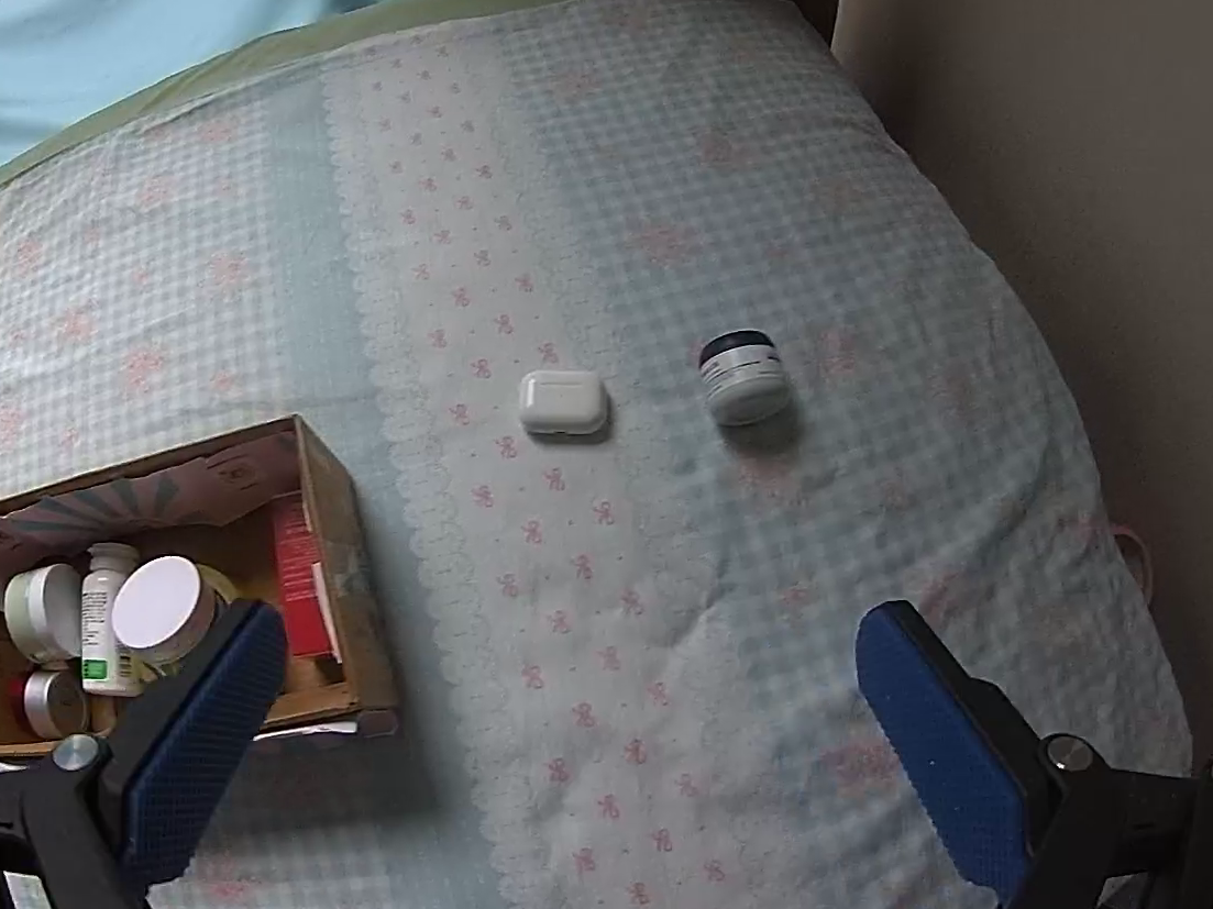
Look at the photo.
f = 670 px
- Locate the blue checked cover with one point.
- (674, 652)
- Find the white earbud case. Give the pixel, then the depth in millimeters.
- (564, 405), 441 mm
- What is the depth value of the cardboard box at (341, 580)? I need it in millimeters.
- 340 mm
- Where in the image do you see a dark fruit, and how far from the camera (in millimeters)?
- I can't tell, because I don't see any dark fruit.
